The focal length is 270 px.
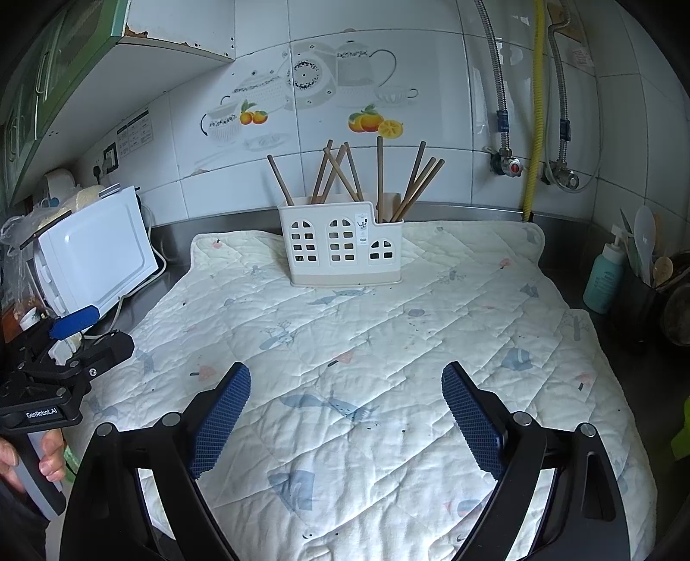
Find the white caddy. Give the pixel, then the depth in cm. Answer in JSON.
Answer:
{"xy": [341, 244], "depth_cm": 40.8}

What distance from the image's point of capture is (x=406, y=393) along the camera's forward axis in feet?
0.835

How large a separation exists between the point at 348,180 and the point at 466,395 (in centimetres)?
47.2

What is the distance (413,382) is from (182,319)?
37.7 centimetres

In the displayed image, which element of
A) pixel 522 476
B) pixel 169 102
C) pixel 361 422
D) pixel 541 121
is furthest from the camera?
pixel 169 102

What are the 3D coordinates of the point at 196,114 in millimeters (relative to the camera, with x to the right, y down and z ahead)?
(-332, -405, 428)

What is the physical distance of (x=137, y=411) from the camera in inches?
9.12

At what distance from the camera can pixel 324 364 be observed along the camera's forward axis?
0.301 m

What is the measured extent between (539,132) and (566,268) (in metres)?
0.303

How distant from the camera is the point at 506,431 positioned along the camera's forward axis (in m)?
0.059

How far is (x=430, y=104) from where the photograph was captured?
1.211 feet

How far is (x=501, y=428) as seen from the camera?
6.1 centimetres

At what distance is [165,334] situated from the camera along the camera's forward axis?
360mm

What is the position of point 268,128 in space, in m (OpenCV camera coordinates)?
(-0.152, -0.328, 0.440)

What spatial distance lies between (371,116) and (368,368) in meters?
0.422

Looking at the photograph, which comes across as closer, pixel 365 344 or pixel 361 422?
pixel 361 422

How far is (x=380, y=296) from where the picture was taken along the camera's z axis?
0.411 metres

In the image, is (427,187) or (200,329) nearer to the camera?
(200,329)
